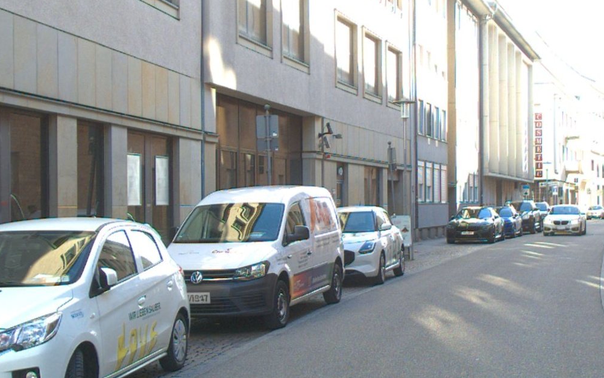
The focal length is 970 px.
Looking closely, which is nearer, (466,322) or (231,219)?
(466,322)

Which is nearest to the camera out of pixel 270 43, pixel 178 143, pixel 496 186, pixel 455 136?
pixel 178 143

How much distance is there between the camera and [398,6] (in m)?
36.7

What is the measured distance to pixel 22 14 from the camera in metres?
13.1

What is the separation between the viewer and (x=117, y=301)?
7903mm

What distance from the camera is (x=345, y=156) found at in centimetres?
3002

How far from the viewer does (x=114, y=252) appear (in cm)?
882

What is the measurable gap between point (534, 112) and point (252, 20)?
5488 cm

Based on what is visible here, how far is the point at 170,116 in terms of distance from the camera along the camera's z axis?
59.9ft

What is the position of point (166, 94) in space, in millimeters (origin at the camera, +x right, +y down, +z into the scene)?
(-2491, -1653, 17993)

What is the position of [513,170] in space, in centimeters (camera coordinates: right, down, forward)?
(1420, -118, 6494)

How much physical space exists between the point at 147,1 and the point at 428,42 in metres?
26.0

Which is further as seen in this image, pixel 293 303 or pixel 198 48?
pixel 198 48

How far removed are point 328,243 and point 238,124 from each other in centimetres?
879

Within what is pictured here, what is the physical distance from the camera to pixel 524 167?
72.0m

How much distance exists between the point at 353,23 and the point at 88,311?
25035 millimetres

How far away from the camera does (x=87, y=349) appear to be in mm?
7534

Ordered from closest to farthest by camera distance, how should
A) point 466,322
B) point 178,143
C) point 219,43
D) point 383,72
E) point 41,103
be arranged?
point 466,322 → point 41,103 → point 178,143 → point 219,43 → point 383,72

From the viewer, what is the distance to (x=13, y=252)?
9077mm

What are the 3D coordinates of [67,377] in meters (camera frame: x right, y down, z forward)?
(-1.66, 1.27, 6.94)

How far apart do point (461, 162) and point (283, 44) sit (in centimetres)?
2575

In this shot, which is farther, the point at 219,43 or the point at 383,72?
the point at 383,72

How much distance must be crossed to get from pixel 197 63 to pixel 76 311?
12.8 m
